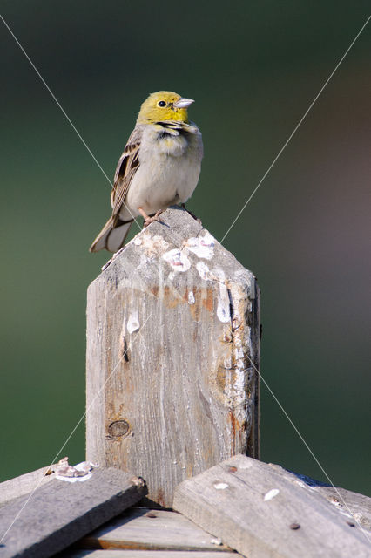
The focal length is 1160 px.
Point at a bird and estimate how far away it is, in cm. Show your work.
Pixel: (153, 167)
Edge pixels: (113, 251), (185, 98)
Apparent size = √((185 − 113)² + (251 − 98)²) = 169 px
Actual size ≈ 13.5 cm
Depth = focal length × actual size ÷ apparent size = 1160 × 13.5 ÷ 169 = 92.7 cm
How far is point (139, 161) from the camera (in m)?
0.934
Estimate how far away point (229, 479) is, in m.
0.598
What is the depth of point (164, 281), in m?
0.622
